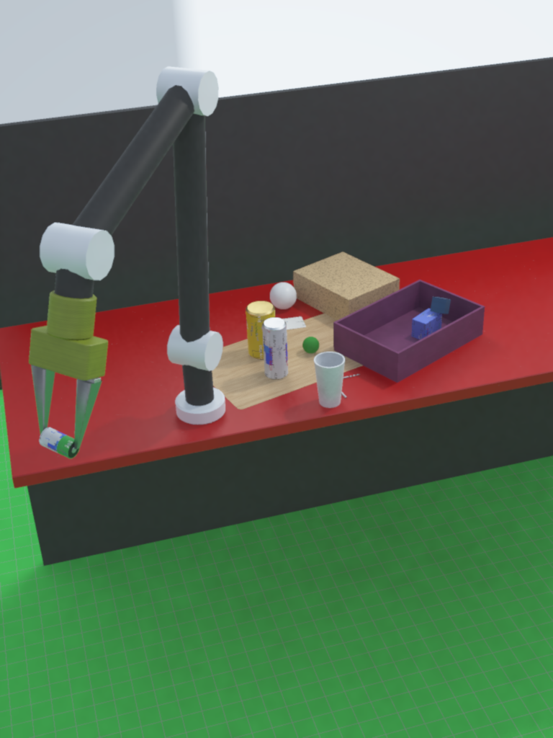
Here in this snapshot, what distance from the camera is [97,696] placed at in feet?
8.79

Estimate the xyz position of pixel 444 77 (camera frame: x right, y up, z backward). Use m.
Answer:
(0.442, 0.766, -2.676)

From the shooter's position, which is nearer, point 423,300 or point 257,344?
point 257,344

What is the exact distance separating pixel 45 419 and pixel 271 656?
1328 mm

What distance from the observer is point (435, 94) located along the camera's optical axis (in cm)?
269.3

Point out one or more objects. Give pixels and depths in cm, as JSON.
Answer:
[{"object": "battery", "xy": [58, 442], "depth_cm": 168.8}, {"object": "block", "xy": [440, 305], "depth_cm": 238.7}]

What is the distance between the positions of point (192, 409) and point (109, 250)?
0.58m

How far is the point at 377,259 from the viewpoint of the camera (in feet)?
9.51

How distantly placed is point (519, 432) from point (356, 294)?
118.6 centimetres

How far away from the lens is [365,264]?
259.1 cm

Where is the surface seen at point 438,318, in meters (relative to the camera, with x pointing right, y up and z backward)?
(0.382, 0.120, -2.403)

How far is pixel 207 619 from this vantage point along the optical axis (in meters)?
2.90

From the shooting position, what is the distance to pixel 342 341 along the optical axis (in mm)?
2344

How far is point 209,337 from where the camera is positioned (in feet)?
6.75

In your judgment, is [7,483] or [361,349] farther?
[7,483]

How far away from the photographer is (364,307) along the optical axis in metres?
2.40

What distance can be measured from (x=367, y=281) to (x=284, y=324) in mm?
377

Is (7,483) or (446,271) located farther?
(7,483)
